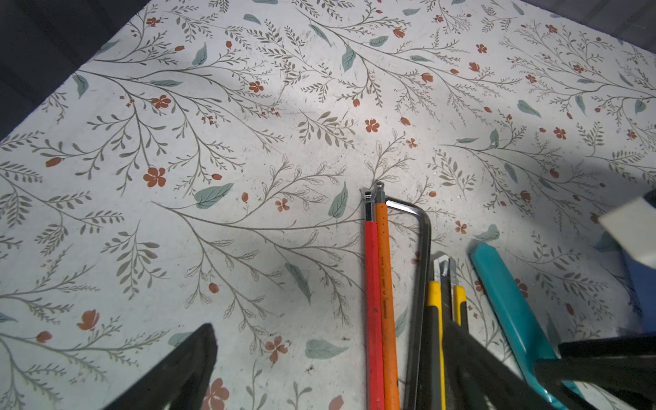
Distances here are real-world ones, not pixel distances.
Straight-line distance, the spot at pixel (143, 248) to the spot at pixel (568, 219): 16 inches.
From the lens, the spot at pixel (131, 23) is about 10 inches away.
The distance of the spot at pixel (228, 148) from the spot at pixel (417, 286) is about 8 inches.
In camera coordinates, the spot at pixel (228, 148) has a depth of 9 inches.
